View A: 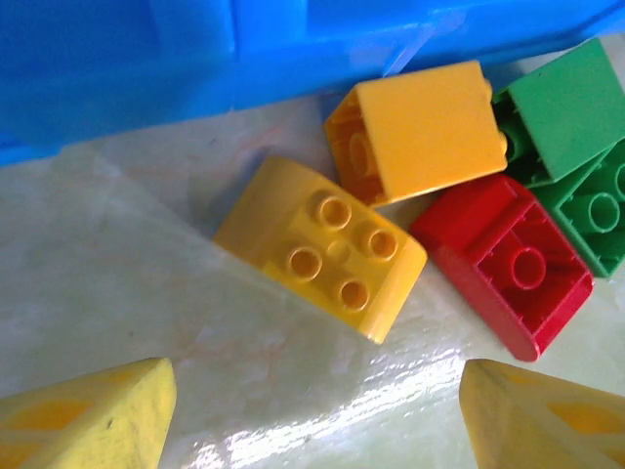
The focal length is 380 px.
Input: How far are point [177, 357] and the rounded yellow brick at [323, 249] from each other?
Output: 2.2 inches
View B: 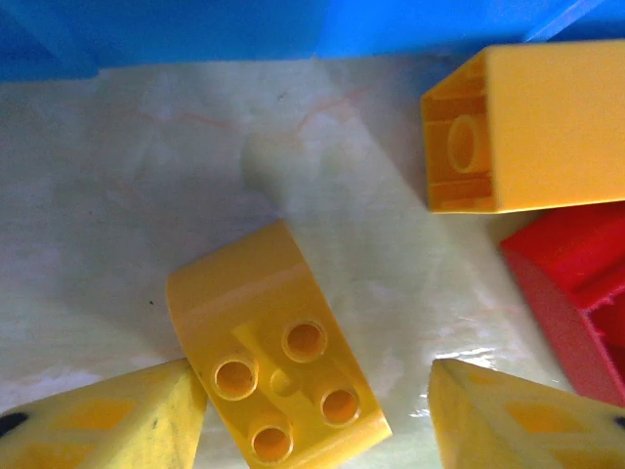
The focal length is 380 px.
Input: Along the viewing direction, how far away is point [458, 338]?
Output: 4.3 inches
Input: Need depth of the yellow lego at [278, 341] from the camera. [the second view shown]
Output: 3.1 inches
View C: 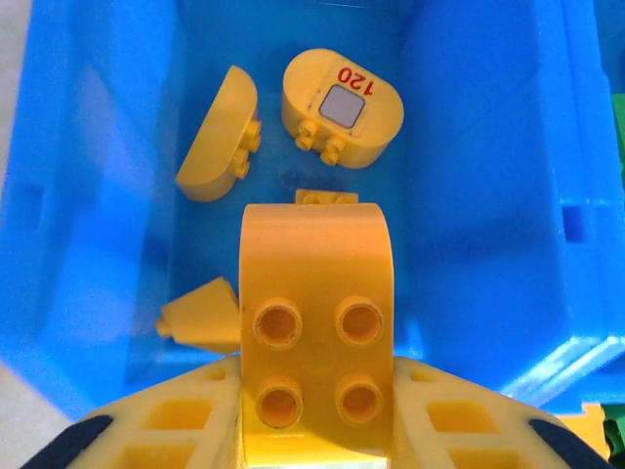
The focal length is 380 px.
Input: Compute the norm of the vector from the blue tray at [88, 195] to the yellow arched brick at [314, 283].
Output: 3.0 inches
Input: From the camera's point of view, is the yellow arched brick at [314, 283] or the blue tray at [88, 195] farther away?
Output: the blue tray
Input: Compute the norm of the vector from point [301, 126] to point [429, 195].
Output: 2.8 inches
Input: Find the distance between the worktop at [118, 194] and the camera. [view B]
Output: 3.7 inches
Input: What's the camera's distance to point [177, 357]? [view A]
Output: 4.5 inches
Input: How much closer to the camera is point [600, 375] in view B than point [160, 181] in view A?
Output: 0.8 inches
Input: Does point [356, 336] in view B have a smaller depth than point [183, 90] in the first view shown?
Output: no
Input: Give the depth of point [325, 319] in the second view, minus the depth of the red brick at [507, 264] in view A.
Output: -1.5 inches
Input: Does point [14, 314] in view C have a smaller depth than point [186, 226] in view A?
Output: yes
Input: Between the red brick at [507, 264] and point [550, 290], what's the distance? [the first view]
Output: 0.7 inches
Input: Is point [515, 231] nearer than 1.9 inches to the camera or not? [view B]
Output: no
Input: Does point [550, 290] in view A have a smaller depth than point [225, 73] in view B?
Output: no
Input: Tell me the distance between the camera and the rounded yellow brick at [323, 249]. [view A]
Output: 4.2 inches
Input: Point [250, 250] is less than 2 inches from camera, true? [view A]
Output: no
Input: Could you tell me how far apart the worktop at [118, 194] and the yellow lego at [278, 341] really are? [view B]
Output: 2.1 inches
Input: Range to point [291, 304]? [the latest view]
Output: 2.9 inches
